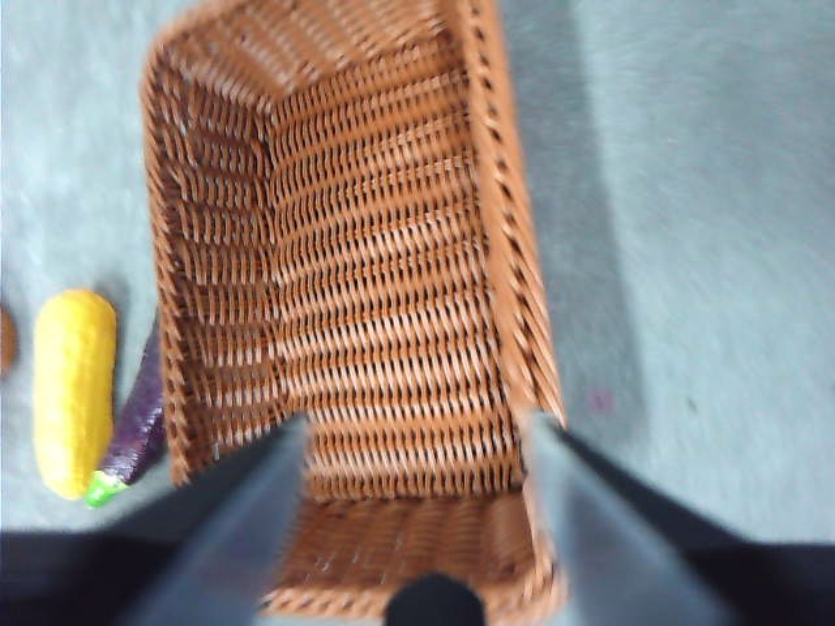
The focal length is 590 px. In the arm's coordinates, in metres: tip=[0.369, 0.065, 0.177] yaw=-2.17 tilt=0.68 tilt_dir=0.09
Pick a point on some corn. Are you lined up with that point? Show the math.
Corn: at (71, 393)
Spot straight below the gripper: (591, 422)
Gap right in the image ≈ -0.310 m
Gap up in the image ≈ 0.010 m
Image right, in the arm's axes = (cos(yaw), sin(yaw)) = (cos(-2.17), sin(-2.17)) = (-0.564, -0.826)
Image up, in the arm's axes = (-sin(yaw), cos(yaw)) = (0.826, -0.564)
Move = gap right × image right + gap up × image up = -0.310 × (-0.564, -0.826) + 0.010 × (0.826, -0.564) = (0.183, 0.250) m
New position = tip + move = (0.369, 0.065) + (0.183, 0.250) = (0.552, 0.315) m
Distance to move = √(0.183² + 0.250²) = 0.310 m
Lined up (within 0.02 m)? 0.310 ≥ 0.02, so no
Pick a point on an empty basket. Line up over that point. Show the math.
Empty basket: at (364, 261)
Spot straight below the gripper: (591, 422)
Gap right in the image ≈ -0.107 m
Gap up in the image ≈ 0.079 m
Image right, in the arm's axes = (cos(yaw), sin(yaw)) = (cos(-2.17), sin(-2.17)) = (-0.564, -0.826)
Image up, in the arm's axes = (-sin(yaw), cos(yaw)) = (0.826, -0.564)
Move = gap right × image right + gap up × image up = -0.107 × (-0.564, -0.826) + 0.079 × (0.826, -0.564) = (0.126, 0.044) m
New position = tip + move = (0.369, 0.065) + (0.126, 0.044) = (0.495, 0.109) m
Distance to move = √(0.126² + 0.044²) = 0.133 m
Already lined up (within 0.02 m)? 0.133 ≥ 0.02, so no
